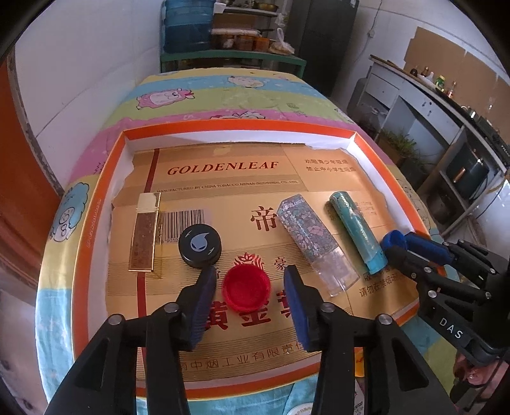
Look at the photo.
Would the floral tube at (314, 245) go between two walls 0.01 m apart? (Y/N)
N.
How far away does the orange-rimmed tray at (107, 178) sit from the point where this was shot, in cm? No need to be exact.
Maybe 14 cm.
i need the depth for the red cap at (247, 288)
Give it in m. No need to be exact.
Somewhere near 0.12 m.
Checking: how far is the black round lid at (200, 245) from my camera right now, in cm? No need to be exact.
I'd estimate 13 cm.
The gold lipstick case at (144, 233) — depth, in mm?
Maybe 117 mm.
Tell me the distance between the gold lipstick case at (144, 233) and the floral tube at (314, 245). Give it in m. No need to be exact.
Close to 0.12 m.
